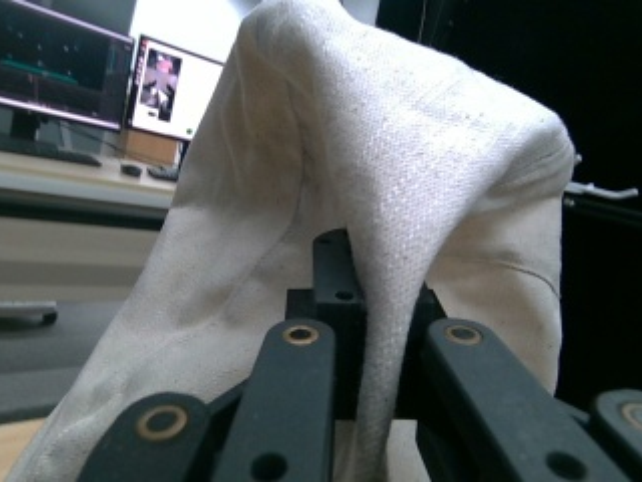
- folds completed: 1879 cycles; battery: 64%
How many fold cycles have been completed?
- 1879 cycles
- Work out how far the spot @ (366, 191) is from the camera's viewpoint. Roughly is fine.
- 0.1 metres
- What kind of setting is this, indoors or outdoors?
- Indoors
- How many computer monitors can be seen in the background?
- Two monitors
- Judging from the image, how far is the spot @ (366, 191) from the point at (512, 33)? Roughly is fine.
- 1.6 metres
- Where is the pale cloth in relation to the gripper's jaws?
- Part of the cloth is held between the gripper's jaws.
